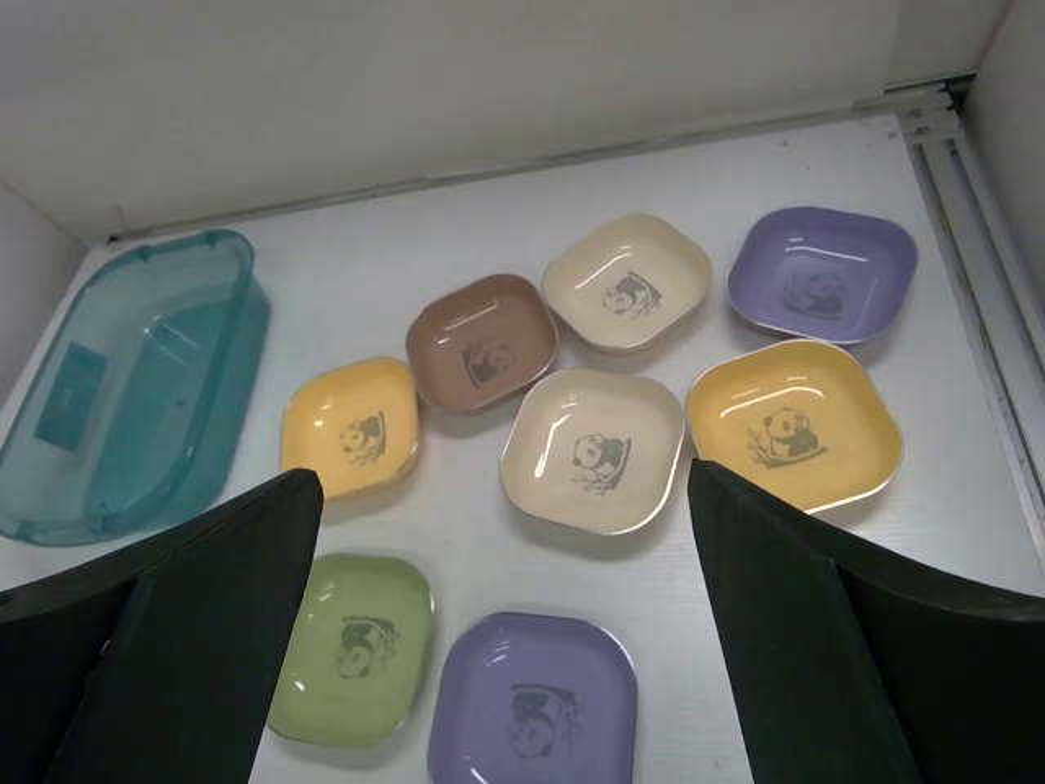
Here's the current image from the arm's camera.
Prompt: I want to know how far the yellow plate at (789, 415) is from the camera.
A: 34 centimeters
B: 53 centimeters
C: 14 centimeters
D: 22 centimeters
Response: B: 53 centimeters

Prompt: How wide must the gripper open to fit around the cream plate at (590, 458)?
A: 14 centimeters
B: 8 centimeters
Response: A: 14 centimeters

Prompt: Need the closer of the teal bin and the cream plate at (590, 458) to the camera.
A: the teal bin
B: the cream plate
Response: B: the cream plate

